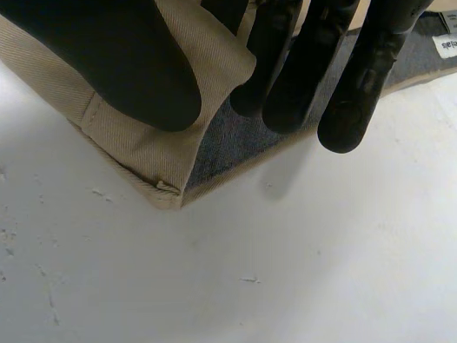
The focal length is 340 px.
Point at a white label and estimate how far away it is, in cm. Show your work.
Pixel: (451, 18)
Endpoints: (448, 11), (456, 32)
Span in the image = √((456 − 448)² + (32 − 11)²) = 22 px
Actual span ≈ 1.6 cm
Depth = focal length × actual span / span in the image = 340 × 1.6 / 22 = 24.7 cm
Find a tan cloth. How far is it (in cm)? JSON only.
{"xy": [154, 158], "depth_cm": 12.2}
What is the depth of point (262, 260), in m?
0.139
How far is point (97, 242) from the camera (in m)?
0.120
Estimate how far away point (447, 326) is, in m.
0.163
